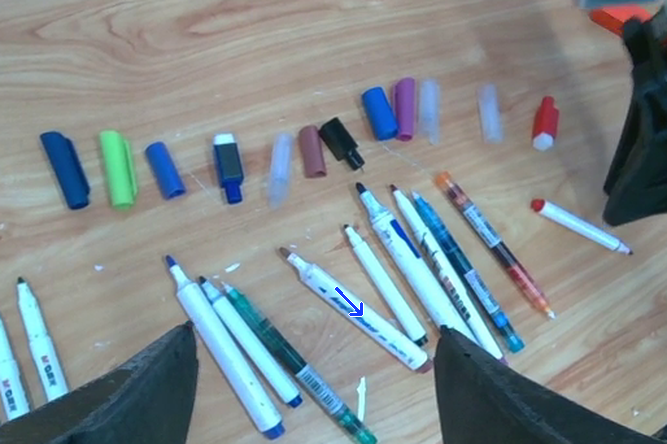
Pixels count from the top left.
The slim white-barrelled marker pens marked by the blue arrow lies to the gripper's right.
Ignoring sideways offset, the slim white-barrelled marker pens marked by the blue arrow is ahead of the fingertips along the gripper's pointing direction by 0.105 metres.
